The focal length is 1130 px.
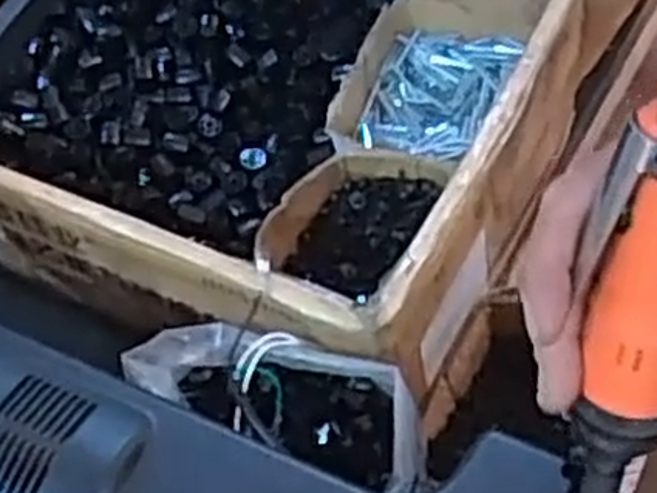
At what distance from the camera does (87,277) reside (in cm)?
81.5

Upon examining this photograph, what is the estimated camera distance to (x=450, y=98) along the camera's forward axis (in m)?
0.92

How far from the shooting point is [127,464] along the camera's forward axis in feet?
1.92

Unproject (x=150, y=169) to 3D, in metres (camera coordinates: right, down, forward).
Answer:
(-0.141, -0.061, 0.895)

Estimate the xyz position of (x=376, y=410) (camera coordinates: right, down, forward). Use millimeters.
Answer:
(29, 99, 690)

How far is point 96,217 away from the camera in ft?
2.42

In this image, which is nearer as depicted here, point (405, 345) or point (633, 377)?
point (633, 377)

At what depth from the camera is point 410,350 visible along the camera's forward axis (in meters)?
0.72

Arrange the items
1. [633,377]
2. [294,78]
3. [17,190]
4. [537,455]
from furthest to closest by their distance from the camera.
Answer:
[294,78] → [17,190] → [537,455] → [633,377]

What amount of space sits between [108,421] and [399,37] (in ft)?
1.54

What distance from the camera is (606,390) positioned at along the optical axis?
40.9cm

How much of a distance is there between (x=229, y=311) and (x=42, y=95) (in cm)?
33.2

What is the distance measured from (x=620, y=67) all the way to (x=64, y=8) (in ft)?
1.58

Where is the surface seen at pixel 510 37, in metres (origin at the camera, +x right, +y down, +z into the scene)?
(0.146, -0.167, 0.906)

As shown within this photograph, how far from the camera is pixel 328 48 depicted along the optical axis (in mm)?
927

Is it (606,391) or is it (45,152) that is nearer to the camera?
(606,391)

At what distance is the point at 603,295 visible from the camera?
1.307ft

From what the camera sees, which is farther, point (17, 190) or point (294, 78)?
point (294, 78)

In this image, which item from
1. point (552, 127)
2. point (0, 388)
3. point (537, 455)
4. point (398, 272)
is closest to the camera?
point (537, 455)

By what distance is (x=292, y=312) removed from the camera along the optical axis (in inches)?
27.22

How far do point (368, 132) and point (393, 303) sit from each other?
0.28 m

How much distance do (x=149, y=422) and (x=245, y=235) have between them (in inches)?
11.52

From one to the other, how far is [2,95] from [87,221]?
0.817 feet
